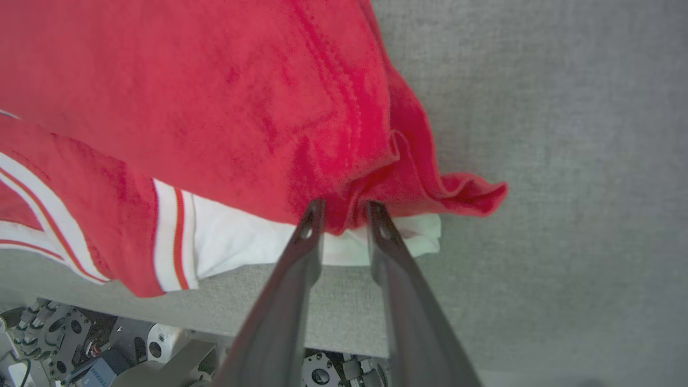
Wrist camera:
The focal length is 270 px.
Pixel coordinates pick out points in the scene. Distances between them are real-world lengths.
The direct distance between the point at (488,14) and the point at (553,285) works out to 0.115 meters.
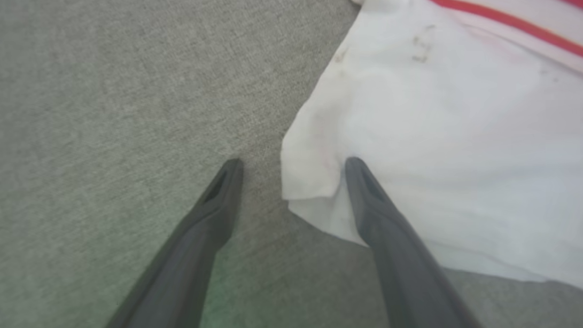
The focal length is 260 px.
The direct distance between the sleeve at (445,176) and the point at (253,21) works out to 0.103 meters.
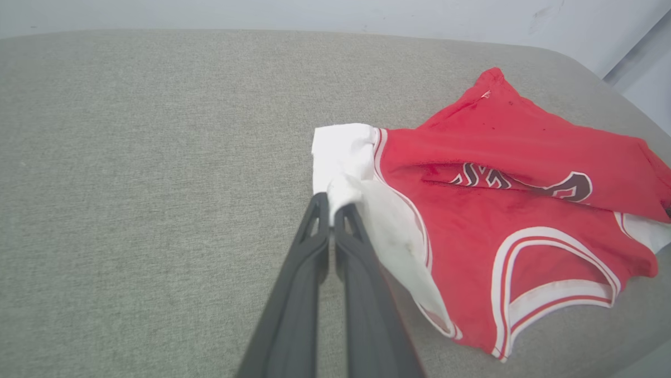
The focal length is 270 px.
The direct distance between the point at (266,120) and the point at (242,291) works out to 0.162 meters.
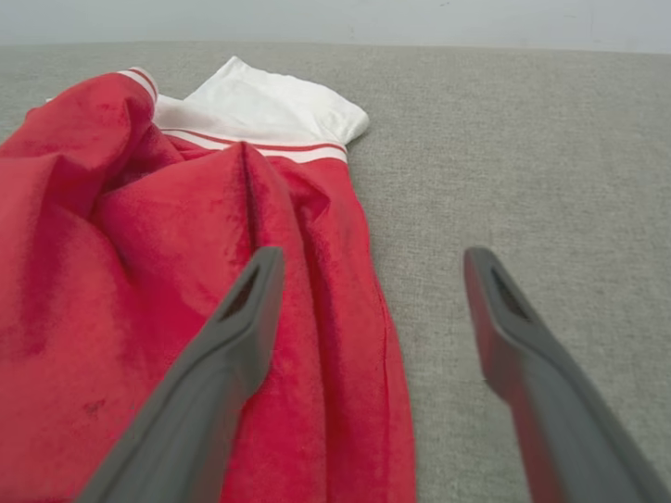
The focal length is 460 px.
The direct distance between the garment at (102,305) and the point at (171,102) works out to 0.171 meters.
